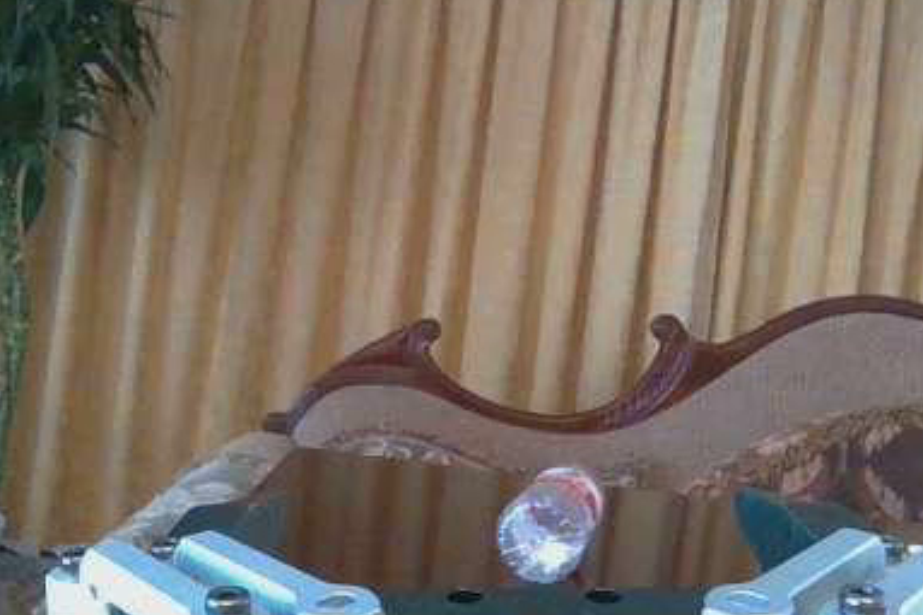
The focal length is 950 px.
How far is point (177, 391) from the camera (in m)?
2.754
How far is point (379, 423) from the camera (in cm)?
210.4
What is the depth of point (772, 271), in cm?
280.4
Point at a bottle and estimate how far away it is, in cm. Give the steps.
Position in the image: (548, 522)
Opposite edges: (521, 494), (582, 555)
Span in pixels = sqrt((582 - 521)**2 + (555 - 494)**2) = 86 px
Physical span ~ 6.1 cm
Depth = focal length * physical span / span in pixels = 950 * 6.1 / 86 = 67.4 cm
